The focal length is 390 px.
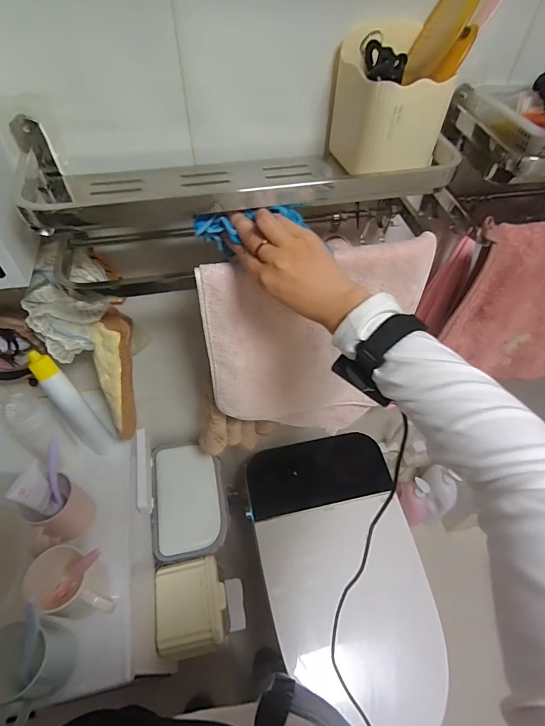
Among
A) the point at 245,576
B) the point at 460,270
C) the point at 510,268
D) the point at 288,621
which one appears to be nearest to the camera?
the point at 510,268

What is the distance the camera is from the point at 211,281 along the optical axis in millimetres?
436

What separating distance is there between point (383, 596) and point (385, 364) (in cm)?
78.6

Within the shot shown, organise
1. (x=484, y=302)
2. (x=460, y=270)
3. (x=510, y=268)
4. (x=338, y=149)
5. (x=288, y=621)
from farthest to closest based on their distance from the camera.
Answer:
(x=288, y=621), (x=460, y=270), (x=484, y=302), (x=510, y=268), (x=338, y=149)

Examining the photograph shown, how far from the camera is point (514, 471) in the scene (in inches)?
10.64

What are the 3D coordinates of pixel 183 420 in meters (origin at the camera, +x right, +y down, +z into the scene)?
(-0.214, 0.139, 0.932)

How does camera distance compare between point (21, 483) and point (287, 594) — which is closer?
point (21, 483)

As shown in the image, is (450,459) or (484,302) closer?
(450,459)

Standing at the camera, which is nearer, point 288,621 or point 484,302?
point 484,302

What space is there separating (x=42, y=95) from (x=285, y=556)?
37.05 inches

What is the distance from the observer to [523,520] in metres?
0.241

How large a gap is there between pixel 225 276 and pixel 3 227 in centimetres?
23.9

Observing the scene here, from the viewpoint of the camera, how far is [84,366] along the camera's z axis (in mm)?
714

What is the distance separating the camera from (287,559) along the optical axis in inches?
36.18

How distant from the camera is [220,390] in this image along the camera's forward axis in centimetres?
59.9

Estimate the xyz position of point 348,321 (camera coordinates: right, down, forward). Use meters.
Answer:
(0.070, -0.038, 0.354)

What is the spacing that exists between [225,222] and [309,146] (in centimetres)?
19.5

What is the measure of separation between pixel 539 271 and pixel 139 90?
0.554 m

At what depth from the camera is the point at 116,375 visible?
1.913ft

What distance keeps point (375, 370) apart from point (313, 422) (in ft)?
1.330

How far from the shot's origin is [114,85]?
1.351 ft

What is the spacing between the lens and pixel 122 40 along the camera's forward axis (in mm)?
385

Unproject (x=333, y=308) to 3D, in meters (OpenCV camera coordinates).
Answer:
(0.058, -0.052, 0.371)
